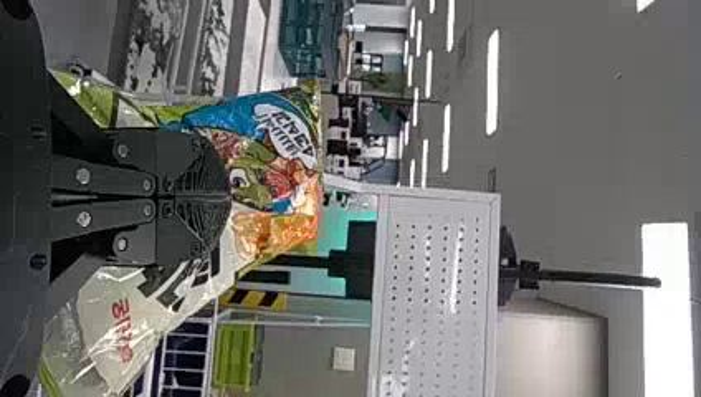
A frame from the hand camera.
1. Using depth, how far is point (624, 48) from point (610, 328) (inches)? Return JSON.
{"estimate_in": 64.3}
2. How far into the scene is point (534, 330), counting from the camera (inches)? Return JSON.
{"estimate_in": 82.4}
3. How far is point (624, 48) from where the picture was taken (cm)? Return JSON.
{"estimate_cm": 208.6}
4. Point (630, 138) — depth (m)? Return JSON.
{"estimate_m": 1.975}
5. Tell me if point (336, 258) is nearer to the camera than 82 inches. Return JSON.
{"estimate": true}
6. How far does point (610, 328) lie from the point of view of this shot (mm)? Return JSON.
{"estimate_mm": 2032}
